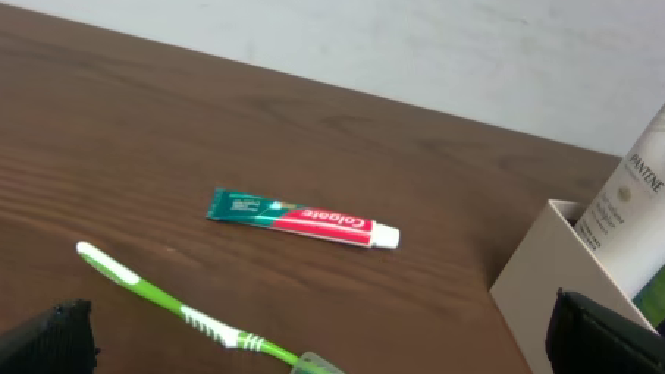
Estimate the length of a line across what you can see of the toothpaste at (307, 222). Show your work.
Real size: about 14.6 cm
Opposite edges: (212, 203), (398, 241)
Size in pixels = sqrt((398 - 212)^2 + (241 - 203)^2) = 190 px
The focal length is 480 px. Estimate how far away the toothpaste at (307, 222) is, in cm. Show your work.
Distance from the camera = focal length * real size / size in pixels = 480 * 14.6 / 190 = 36.9 cm
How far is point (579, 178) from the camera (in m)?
0.57
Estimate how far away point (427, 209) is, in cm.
44.1
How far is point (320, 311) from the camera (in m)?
0.31
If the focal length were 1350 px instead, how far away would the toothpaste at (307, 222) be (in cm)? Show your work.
Distance from the camera = focal length * real size / size in pixels = 1350 * 14.6 / 190 = 103.7 cm
